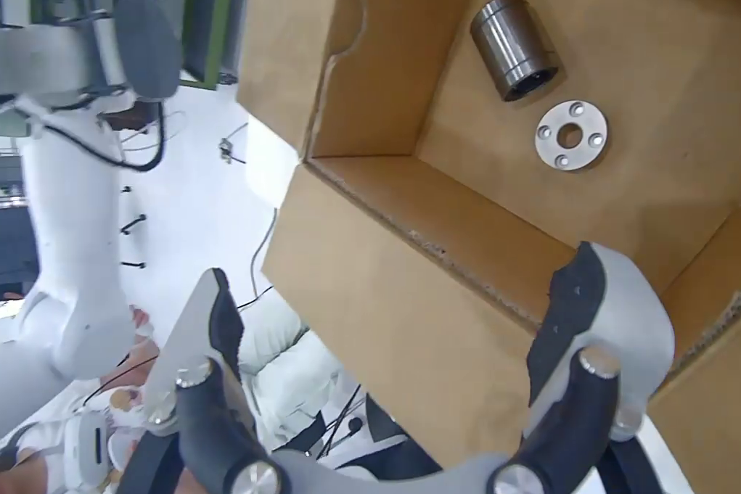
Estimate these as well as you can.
Operator: Width of the cylinder near [516, 56] please.
1: 25 millimetres
2: 51 millimetres
Robot: 2
Operator: Roughly how far is the cylinder near [516, 56] from the flat disc near [572, 135] in the actual scene?
1: 83 millimetres
2: 56 millimetres
Robot: 1
Operator: What's your best estimate of how long the cylinder near [516, 56] is?
1: 83 millimetres
2: 45 millimetres
3: 155 millimetres
Robot: 1
Operator: What distance separates the flat disc near [572, 135] from the camera?
1: 576 millimetres
2: 152 millimetres
3: 296 millimetres
4: 1123 millimetres
Robot: 3
